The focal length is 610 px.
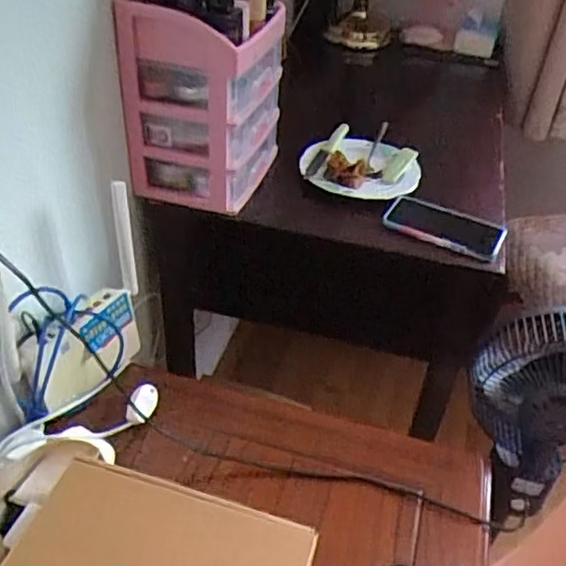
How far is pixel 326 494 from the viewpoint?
27.72 inches

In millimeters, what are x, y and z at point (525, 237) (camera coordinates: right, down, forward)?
(614, -116, 1547)

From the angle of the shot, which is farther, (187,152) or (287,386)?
(287,386)

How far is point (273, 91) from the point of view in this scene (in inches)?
37.06

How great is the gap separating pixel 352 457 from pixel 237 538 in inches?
8.40

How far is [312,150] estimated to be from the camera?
1008 mm

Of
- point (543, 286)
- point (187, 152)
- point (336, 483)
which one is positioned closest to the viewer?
point (336, 483)

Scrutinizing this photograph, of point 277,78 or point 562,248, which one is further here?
point 562,248

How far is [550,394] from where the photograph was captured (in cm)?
76.0

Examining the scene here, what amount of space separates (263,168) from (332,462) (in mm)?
473

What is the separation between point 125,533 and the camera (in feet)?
1.86

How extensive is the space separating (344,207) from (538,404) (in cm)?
38.2

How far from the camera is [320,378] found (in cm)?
157.0

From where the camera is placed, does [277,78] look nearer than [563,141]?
Yes

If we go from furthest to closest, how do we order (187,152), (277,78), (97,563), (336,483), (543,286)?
(543,286), (277,78), (187,152), (336,483), (97,563)

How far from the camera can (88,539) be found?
56.2 cm

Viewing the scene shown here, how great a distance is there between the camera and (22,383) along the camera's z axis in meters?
0.70

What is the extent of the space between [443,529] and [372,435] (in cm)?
13.8

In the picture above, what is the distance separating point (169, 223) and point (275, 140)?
0.22m

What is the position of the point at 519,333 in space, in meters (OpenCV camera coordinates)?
(0.316, 0.068, 0.817)

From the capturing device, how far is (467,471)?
714 millimetres

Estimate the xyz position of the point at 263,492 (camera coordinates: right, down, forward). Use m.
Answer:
(-0.023, 0.244, 0.707)

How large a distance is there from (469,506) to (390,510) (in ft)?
0.29
